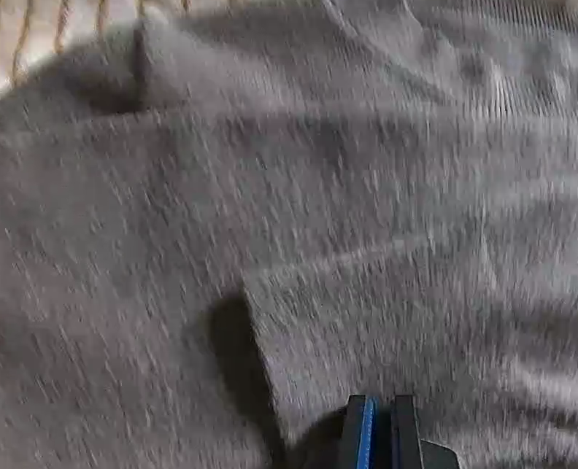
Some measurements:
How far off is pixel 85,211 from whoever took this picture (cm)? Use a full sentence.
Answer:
In this image, the depth of pixel 85,211 is roughly 12.2 cm.
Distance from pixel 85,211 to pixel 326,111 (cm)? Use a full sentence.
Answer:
The Euclidean distance from pixel 326,111 to pixel 85,211 measures 7.7 cm.
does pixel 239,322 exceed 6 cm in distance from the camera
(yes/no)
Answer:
yes
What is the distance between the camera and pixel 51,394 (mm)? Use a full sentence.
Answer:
Looking through the camera, pixel 51,394 is about 110 mm away.
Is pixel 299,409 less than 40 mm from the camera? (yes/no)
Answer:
no
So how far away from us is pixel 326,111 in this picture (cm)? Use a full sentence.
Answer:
Pixel 326,111 appears at a camera distance of 13.3 cm.
